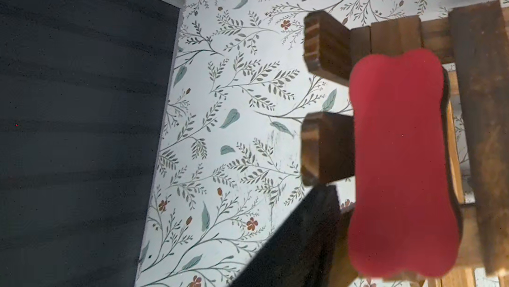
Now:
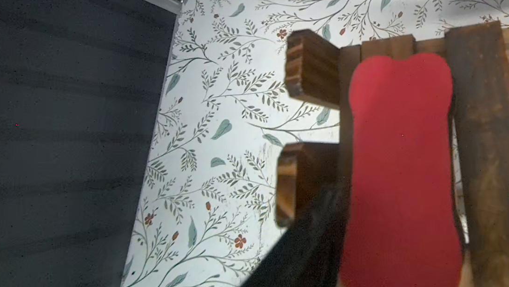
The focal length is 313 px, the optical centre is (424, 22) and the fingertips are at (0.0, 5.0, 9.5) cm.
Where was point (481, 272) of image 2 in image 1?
[486, 225]
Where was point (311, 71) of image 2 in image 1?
[327, 48]
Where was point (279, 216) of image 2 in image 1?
[305, 176]
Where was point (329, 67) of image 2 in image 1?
[342, 46]
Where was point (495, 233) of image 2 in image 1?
[498, 189]
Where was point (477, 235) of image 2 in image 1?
[481, 192]
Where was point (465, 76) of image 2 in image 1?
[467, 51]
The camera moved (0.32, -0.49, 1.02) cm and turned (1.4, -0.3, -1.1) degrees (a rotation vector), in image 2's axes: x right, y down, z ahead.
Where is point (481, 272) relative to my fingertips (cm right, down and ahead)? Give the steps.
Match in image 1: (486, 225)
Lens distortion: small
With the camera's turn undone = (486, 225) rotated by (-1.4, 0.3, 1.1) degrees = (485, 237)
Disparity in y = 237 − 272 = -35 px
Pixels from centre = 237 − 22 = 215 px
Depth = (focal length × move down − pixels from centre × move ahead) / disparity = (313 × (-0.49) − 215 × 1.02) / (-35) = (-153.37 − 219.3) / (-35) = -372.67 / (-35) = 10.6 cm
Right of the camera ≈ 1.9 cm
Down from the camera ≈ 8.0 cm
Offset = (right, down, depth) − fingertips = (1.9, 8.0, 10.6) − (0.0, 5.0, 9.5) = (1.9, 3.0, 1.1) cm
Between the fingers? no
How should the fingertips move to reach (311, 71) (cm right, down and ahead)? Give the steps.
Match in image 1: (327, 48)
Lens distortion: small
With the camera's turn undone = (327, 48) rotated by (-1.4, 0.3, 1.1) degrees = (328, 54)
Disparity in x = 328 − 311 = 17 px
Pixels from centre = 328 − 424 = -96 px
Depth = (focal length × move right − pixels from centre × move ahead) / disparity = (313 × 0.32 − (-96) × 1.02) / 17 = (100.16 − (-97.92)) / 17 = 198.08 / 17 = 11.7 cm
Right of the camera = (x − centre x) × depth / focal length = (311 − 424) × 11.7 / 313 = -4.2 cm
Down from the camera = (y − centre y) × depth / focal length = (71 − 22) × 11.7 / 313 = 1.8 cm
Offset = (right, down, depth) − fingertips = (-4.2, 1.8, 11.7) − (0.0, 5.0, 9.5) = (-4.2, -3.2, 2.2) cm
Between the fingers? no
